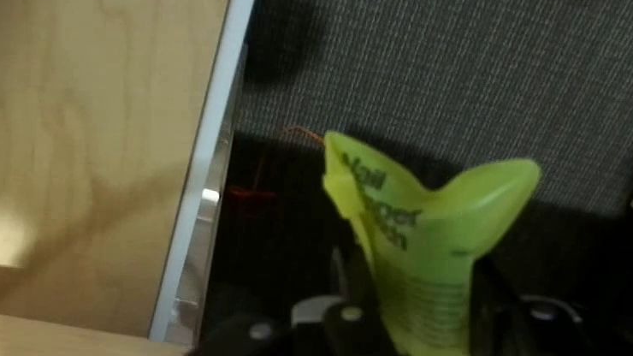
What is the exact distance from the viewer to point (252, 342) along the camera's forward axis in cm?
11.3

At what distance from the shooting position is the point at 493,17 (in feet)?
3.039

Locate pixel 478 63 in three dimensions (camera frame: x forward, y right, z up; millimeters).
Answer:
(958, 241, 169)

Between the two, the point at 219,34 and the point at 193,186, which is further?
the point at 193,186

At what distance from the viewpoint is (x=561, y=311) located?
0.422 feet

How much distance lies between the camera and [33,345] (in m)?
0.235

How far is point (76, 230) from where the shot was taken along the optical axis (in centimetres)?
28.7

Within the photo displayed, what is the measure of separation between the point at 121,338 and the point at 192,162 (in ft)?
0.264

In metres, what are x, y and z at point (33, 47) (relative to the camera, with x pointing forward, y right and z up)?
(0.245, -0.109, 0.050)

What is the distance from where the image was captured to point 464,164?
1039 millimetres

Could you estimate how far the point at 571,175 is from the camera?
3.496ft

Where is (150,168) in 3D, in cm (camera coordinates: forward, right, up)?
(27.4, -7.3, 0.4)

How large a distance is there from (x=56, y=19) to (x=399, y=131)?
31.14 inches

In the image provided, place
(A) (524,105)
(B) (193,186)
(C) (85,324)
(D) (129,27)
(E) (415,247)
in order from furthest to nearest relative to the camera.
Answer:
1. (A) (524,105)
2. (C) (85,324)
3. (B) (193,186)
4. (D) (129,27)
5. (E) (415,247)

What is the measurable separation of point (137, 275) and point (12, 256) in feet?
0.190

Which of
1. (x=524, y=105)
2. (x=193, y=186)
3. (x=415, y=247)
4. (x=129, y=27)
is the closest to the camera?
(x=415, y=247)

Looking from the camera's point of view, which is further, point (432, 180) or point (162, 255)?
point (432, 180)

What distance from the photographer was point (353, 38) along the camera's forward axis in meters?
0.920

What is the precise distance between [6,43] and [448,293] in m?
0.193

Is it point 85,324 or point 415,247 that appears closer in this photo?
point 415,247

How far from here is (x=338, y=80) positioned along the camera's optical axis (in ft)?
3.107

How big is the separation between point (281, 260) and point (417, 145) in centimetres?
31.1

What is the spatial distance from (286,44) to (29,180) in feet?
2.223
